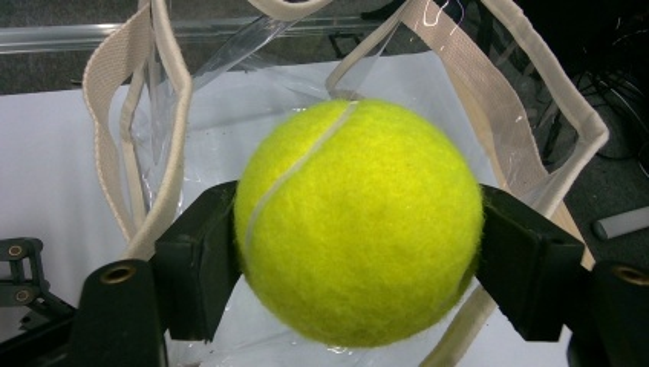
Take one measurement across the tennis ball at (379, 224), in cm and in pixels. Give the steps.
Real span ≈ 5.9 cm
Edge pixels: (234, 224), (482, 224)
Span in the image = 482 − 234 = 248 px
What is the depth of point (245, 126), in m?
0.335
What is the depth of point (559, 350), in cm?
31.8
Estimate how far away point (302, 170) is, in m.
0.072
